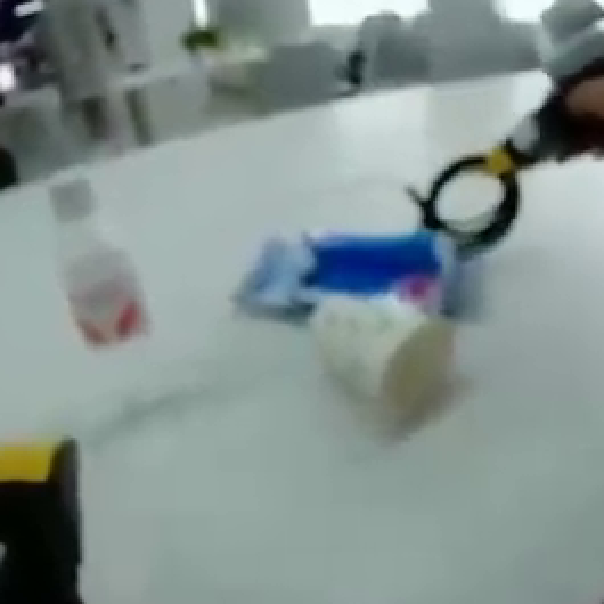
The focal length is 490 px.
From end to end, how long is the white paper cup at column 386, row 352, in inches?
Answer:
Around 4.1 in long.
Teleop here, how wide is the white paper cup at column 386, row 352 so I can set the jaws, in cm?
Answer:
Best guess: 7.0 cm.
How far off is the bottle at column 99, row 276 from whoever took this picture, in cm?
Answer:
Its depth is about 28.1 cm.
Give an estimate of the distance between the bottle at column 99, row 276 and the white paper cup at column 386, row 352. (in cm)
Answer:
18.6 cm
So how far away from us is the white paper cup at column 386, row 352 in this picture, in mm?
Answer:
284 mm.
